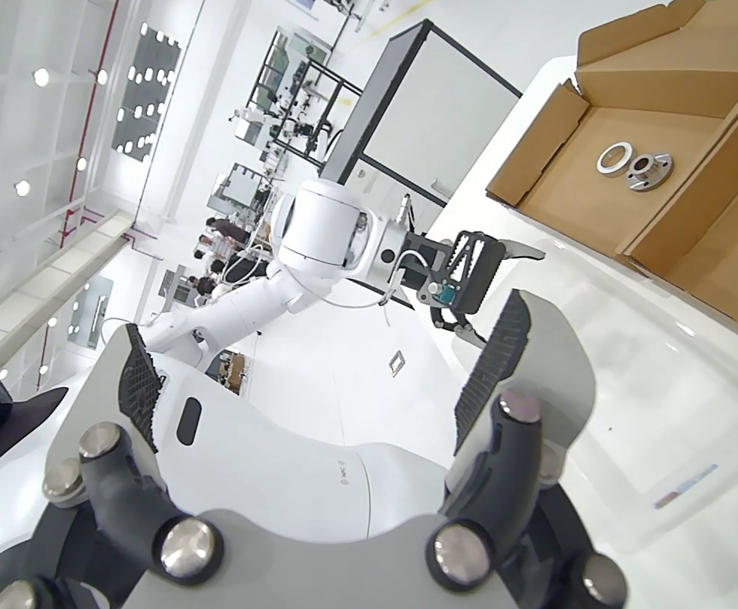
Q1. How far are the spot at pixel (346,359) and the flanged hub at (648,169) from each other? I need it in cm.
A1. The distance is about 309.4 centimeters.

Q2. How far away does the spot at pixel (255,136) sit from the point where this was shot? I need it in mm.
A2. Depth: 4742 millimeters.

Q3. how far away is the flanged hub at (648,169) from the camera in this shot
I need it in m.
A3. About 0.478 meters from the camera.

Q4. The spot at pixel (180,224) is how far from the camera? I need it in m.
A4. Roughly 5.542 meters.

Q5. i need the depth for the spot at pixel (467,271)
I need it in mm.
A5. Somewhere near 313 millimeters.

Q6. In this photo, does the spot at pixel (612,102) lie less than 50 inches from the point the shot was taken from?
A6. yep

